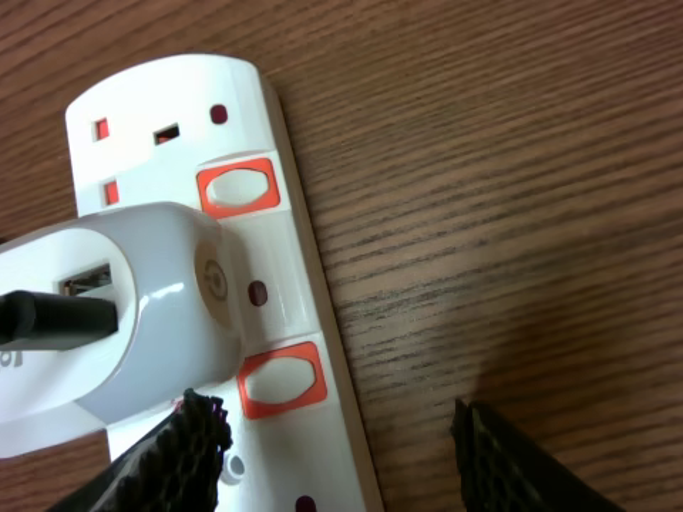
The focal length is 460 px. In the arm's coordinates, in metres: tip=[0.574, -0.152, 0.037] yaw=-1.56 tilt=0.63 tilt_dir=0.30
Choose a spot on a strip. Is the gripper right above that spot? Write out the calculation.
Strip: at (323, 470)
Where the gripper would land: (378, 397)
Offset right in the image: about -0.010 m
Offset up in the image: about -0.016 m
Image right, in the arm's axes = (cos(yaw), sin(yaw)) = (cos(-1.56), sin(-1.56)) = (0.011, -1.000)
Image up, in the arm's axes = (-sin(yaw), cos(yaw)) = (1.000, 0.011)
Move = offset right * image right + offset up * image up = -0.010 * (0.011, -1.000) + (-0.016) * (1.000, 0.011) = (-0.016, 0.010) m
New position = tip + move = (0.574, -0.152) + (-0.016, 0.010) = (0.558, -0.142) m
Length of the move = sqrt((-0.016)^2 + 0.010^2) = 0.019 m
Lined up (within 0.02 m)? 0.019 < 0.02, so yes
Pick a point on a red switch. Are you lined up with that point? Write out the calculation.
Red switch: at (278, 380)
Where the gripper would land: (378, 397)
Offset right in the image: about -0.022 m
Offset up in the image: about 0.006 m
Image right, in the arm's axes = (cos(yaw), sin(yaw)) = (cos(-1.56), sin(-1.56)) = (0.011, -1.000)
Image up, in the arm's axes = (-sin(yaw), cos(yaw)) = (1.000, 0.011)
Move = offset right * image right + offset up * image up = -0.022 * (0.011, -1.000) + 0.006 * (1.000, 0.011) = (0.006, 0.022) m
New position = tip + move = (0.574, -0.152) + (0.006, 0.022) = (0.580, -0.130) m
Length of the move = sqrt(0.006^2 + 0.022^2) = 0.023 m
Lined up (within 0.02 m)? 0.023 >= 0.02, so no
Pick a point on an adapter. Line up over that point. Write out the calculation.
Adapter: at (165, 306)
Where the gripper would land: (378, 397)
Offset right in the image: about -0.034 m
Offset up in the image: about 0.023 m
Image right, in the arm's axes = (cos(yaw), sin(yaw)) = (cos(-1.56), sin(-1.56)) = (0.011, -1.000)
Image up, in the arm's axes = (-sin(yaw), cos(yaw)) = (1.000, 0.011)
Move = offset right * image right + offset up * image up = -0.034 * (0.011, -1.000) + 0.023 * (1.000, 0.011) = (0.023, 0.034) m
New position = tip + move = (0.574, -0.152) + (0.023, 0.034) = (0.597, -0.118) m
Length of the move = sqrt(0.023^2 + 0.034^2) = 0.041 m
Lined up before the move (within 0.02 m)? 0.041 >= 0.02, so no
